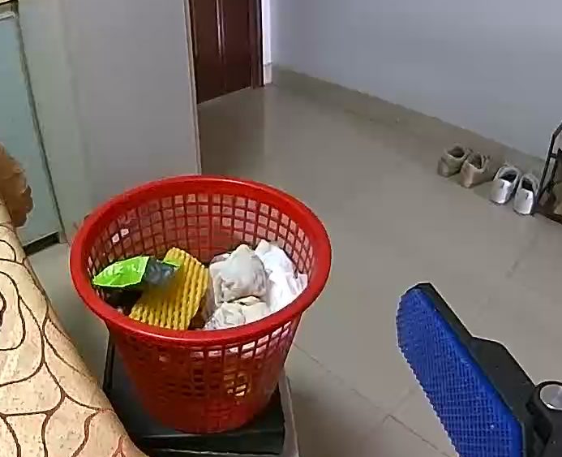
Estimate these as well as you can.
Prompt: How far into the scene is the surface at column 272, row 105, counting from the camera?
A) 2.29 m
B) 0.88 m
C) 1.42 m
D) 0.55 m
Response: A

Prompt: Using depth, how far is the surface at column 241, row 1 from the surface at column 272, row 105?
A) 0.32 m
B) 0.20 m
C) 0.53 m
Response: C

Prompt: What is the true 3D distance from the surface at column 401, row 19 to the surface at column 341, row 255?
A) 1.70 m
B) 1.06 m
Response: B

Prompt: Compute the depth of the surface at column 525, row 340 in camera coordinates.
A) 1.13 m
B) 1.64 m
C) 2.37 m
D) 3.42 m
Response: A

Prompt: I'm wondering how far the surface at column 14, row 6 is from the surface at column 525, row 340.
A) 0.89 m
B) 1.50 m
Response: B

